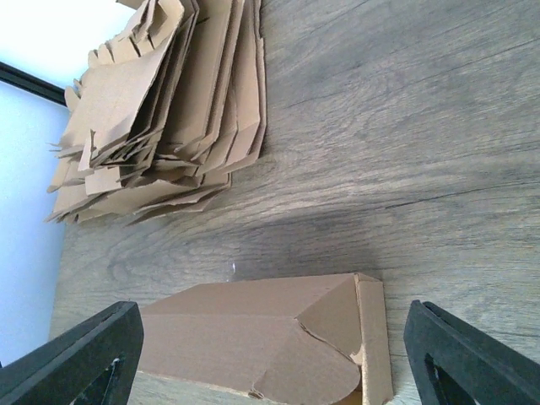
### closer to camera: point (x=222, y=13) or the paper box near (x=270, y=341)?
paper box near (x=270, y=341)

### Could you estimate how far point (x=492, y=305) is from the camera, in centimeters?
23.3

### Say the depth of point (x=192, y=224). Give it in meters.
0.454

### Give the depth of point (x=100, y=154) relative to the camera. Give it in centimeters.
40.2

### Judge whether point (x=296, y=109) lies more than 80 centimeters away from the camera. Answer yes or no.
No.

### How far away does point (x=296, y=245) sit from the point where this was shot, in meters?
0.345

